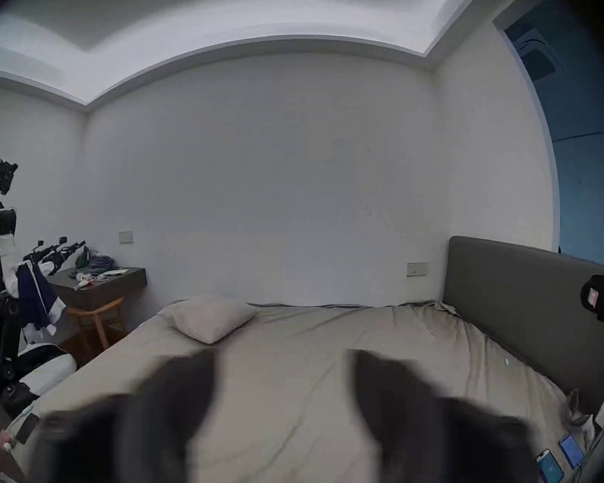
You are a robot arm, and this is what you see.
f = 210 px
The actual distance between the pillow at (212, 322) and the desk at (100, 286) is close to 0.8 m.
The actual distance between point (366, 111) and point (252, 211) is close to 1.0 m.
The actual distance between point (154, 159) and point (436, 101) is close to 2.2 m.
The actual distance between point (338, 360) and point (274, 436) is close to 0.4 m.
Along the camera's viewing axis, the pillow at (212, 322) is 0.9 m out.
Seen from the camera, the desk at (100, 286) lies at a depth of 0.9 m.
